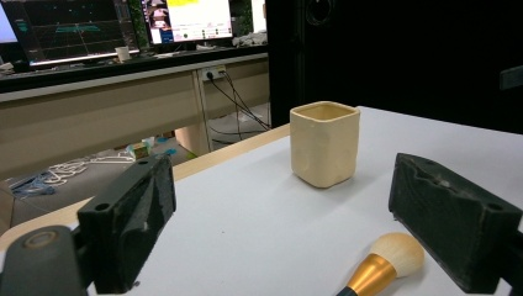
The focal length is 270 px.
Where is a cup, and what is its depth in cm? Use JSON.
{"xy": [323, 125], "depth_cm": 35.5}
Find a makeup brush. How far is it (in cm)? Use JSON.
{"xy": [395, 259], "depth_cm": 25.0}
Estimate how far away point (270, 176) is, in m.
0.453
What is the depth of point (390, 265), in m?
0.247
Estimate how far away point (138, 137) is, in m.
1.569
